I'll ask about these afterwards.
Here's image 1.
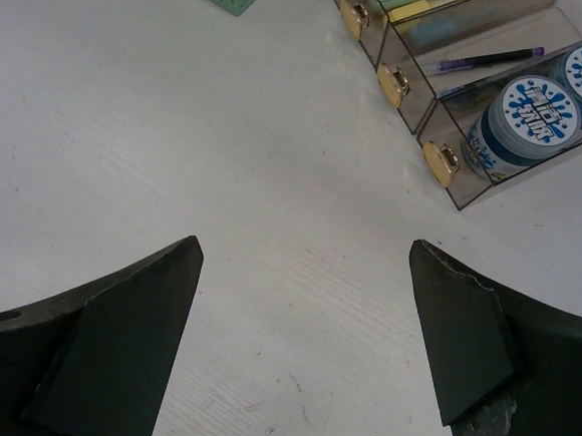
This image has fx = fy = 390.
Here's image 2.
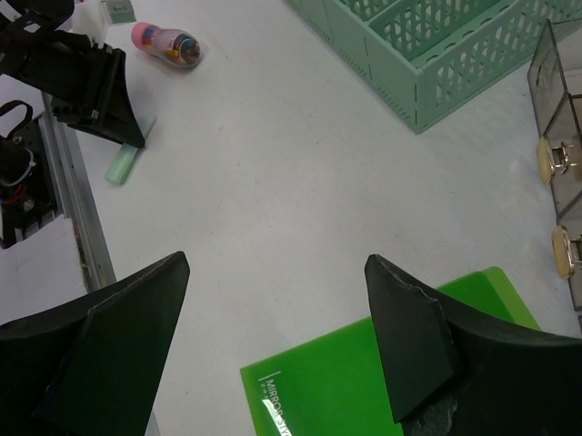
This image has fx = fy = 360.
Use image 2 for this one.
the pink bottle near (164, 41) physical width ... 46 millimetres
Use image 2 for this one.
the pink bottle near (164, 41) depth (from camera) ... 505 millimetres
